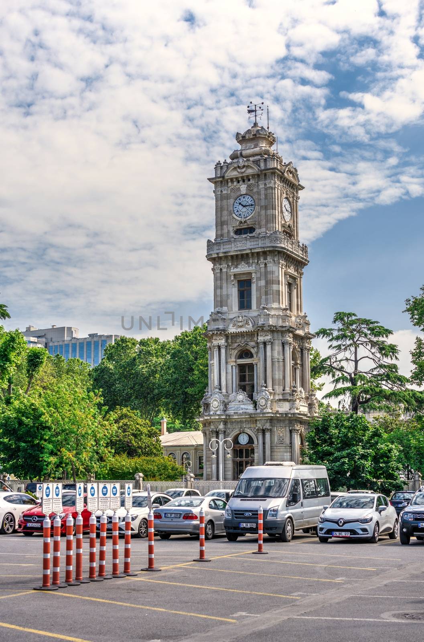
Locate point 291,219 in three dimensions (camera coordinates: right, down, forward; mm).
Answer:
(5957, -7626, 61781)

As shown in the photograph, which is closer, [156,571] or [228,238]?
[156,571]

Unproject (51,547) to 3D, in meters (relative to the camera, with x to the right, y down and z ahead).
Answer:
(-4.43, 6.23, 22.70)

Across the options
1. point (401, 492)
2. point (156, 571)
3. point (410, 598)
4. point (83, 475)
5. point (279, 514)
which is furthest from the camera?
point (83, 475)

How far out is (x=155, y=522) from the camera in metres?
25.9

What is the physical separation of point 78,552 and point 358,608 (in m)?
5.06

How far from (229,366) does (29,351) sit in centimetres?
1388

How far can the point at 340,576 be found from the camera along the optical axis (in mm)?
15664

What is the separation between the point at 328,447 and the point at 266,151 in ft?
78.4

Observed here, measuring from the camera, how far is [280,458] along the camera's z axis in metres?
55.3

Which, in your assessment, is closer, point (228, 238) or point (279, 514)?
point (279, 514)

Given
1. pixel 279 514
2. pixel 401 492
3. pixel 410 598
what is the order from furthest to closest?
pixel 401 492, pixel 279 514, pixel 410 598

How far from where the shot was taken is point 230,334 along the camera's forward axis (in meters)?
58.2

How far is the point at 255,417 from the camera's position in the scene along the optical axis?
182 ft

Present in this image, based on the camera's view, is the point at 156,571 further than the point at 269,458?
No

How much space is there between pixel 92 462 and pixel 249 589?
38.6m

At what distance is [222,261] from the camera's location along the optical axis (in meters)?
59.4

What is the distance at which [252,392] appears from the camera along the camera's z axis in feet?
189

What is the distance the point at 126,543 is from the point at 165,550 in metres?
6.82

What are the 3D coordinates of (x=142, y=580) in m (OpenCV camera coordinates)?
(-1.23, 4.61, 14.61)

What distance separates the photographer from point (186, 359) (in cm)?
7888

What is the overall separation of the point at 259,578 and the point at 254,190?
46484mm

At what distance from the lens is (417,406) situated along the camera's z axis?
59344 mm
